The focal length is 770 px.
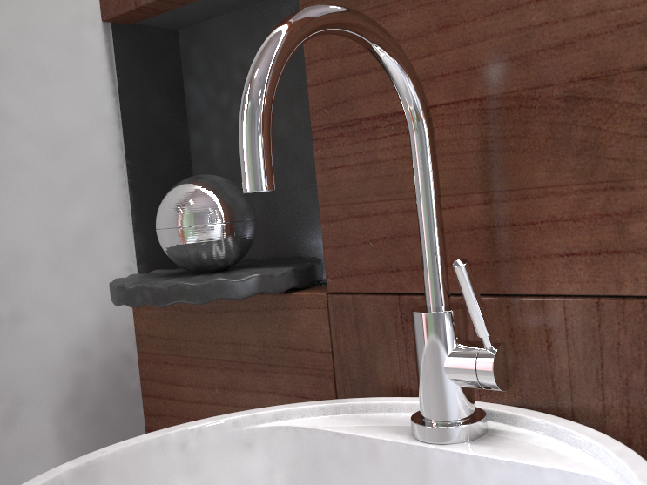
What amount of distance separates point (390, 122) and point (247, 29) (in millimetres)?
340

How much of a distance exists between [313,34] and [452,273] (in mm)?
241

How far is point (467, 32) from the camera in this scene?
0.59m

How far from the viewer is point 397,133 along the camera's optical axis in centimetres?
64

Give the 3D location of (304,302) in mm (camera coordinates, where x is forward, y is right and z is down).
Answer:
(739, -18, 57)

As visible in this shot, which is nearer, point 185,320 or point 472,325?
point 472,325

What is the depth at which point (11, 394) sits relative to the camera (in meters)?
0.82

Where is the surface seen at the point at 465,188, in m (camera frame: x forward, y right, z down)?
(0.61, 0.11, -0.04)

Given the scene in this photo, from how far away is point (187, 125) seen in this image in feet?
3.30

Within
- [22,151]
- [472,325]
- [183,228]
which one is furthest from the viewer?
[22,151]

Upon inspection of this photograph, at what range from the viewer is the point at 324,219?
2.33 feet

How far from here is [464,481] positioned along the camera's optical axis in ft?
1.78

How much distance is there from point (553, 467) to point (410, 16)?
0.36 metres

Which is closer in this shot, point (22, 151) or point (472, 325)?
point (472, 325)

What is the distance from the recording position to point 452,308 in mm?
569

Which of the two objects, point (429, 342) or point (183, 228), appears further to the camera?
point (183, 228)

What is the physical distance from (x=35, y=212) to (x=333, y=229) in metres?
0.35

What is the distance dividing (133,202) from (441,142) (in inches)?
17.8

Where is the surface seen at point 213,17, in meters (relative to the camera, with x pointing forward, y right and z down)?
(0.95, -0.14, -0.28)

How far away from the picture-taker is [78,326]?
877 mm

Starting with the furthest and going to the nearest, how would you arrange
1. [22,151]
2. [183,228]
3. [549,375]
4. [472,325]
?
[22,151] → [183,228] → [472,325] → [549,375]

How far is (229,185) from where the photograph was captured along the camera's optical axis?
2.57 feet

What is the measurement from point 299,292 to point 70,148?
33 cm
